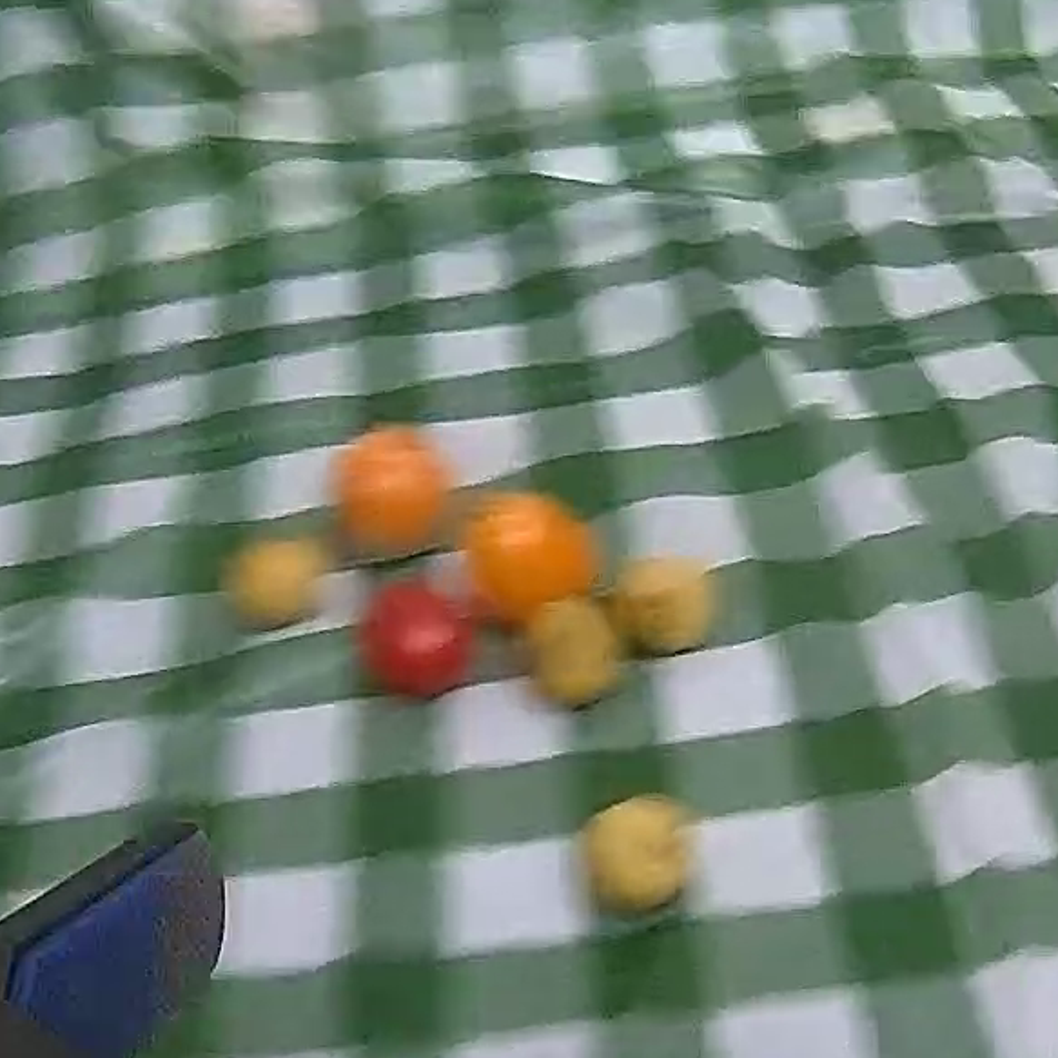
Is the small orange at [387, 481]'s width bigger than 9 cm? Nope.
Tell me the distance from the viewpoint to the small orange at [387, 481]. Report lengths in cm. About 41 cm.
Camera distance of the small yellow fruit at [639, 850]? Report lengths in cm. About 31 cm.
